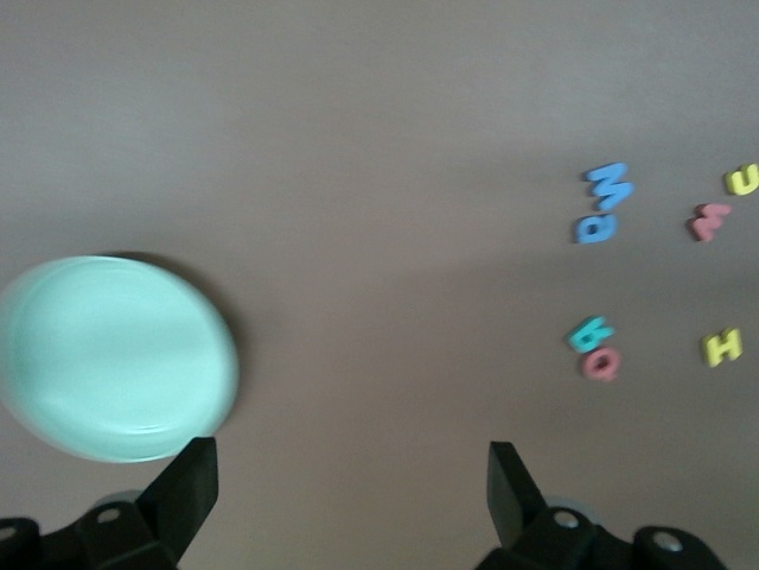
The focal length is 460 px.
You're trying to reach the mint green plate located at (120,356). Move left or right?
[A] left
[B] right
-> A
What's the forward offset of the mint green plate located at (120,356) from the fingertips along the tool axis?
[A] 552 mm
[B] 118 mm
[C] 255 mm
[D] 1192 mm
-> C
